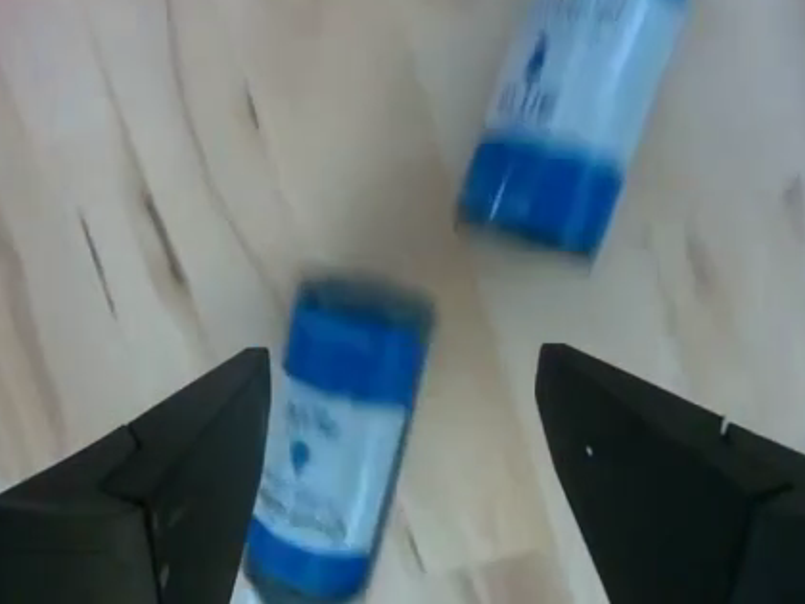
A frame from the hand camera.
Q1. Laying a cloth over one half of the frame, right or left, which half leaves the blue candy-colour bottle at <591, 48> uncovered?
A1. Left

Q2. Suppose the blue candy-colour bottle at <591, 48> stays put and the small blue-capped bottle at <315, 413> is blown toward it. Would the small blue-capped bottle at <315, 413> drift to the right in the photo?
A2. Yes

